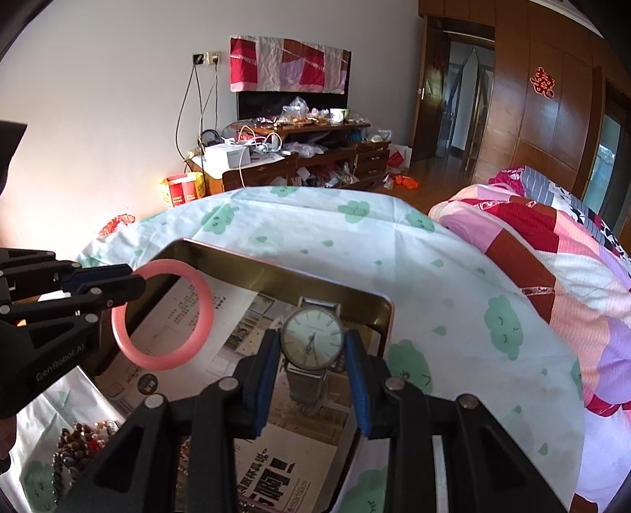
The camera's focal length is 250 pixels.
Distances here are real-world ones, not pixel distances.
What's the as-the-crow-flies distance from the spot at pixel x=256, y=384 to the spot at pixel x=336, y=205? No need to be exact.
=> 12 inches
Estimate the distance between the camera and the spot at pixel x=319, y=321. No need to be exact.
=> 5 inches
Any idea how far the spot at pixel x=116, y=384 is from the spot at pixel x=141, y=335? No need to be exact.
=> 2 inches
